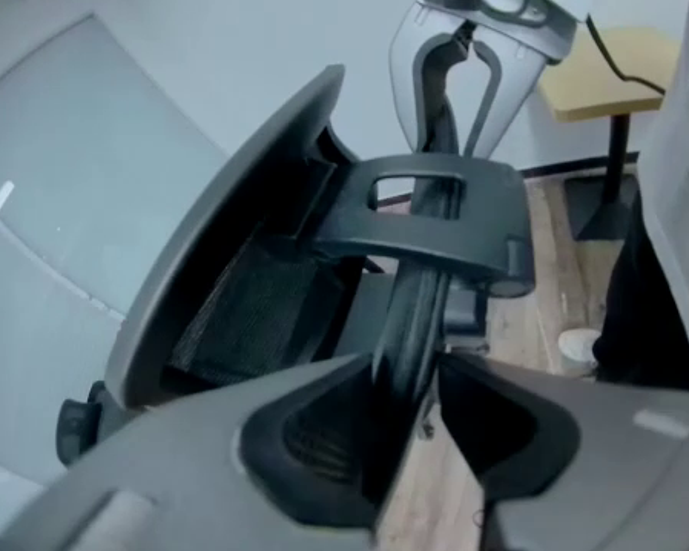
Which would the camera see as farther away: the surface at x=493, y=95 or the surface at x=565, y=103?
the surface at x=565, y=103
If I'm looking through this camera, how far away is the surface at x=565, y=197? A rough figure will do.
776 mm
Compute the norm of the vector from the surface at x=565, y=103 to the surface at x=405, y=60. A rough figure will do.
499 mm
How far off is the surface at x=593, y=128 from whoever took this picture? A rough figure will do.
550 mm
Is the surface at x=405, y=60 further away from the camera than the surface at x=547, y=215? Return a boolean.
false
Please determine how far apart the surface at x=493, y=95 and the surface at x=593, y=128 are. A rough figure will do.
1253 mm
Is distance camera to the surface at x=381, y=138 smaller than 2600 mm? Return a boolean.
true
